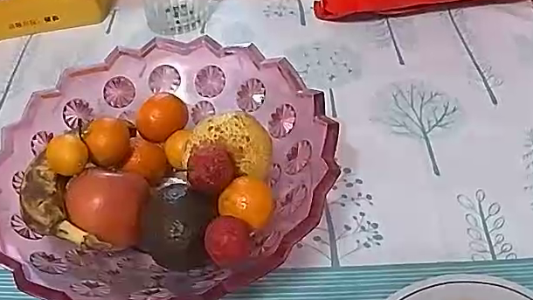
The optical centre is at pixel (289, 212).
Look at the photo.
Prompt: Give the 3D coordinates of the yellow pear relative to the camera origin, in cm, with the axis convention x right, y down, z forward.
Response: [-3.7, -5.6, 39.2]

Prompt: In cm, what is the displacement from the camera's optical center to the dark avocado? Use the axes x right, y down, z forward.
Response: [-7.5, 0.8, 35.6]

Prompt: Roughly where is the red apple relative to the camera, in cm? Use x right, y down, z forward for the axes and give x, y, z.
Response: [-13.2, -1.0, 37.1]

